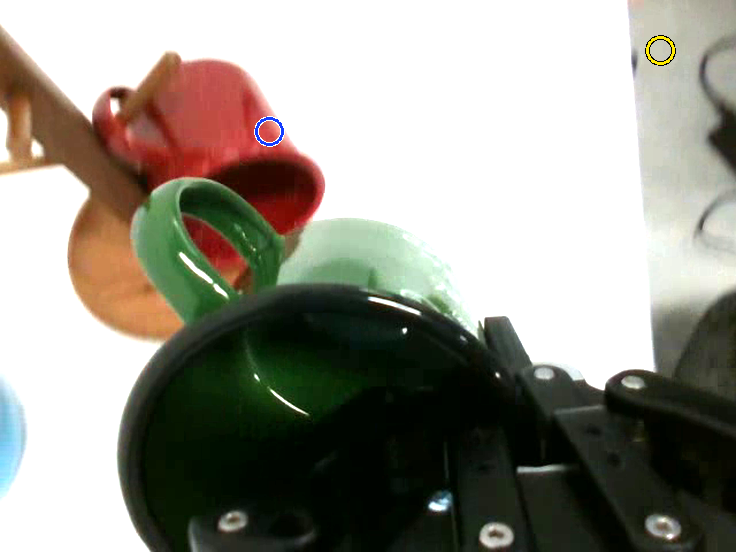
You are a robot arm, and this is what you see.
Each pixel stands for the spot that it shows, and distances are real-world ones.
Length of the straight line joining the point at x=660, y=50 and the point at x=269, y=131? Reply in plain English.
Just about 1.297 meters.

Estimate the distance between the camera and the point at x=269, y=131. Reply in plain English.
0.372 meters from the camera.

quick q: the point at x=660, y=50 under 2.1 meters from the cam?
yes

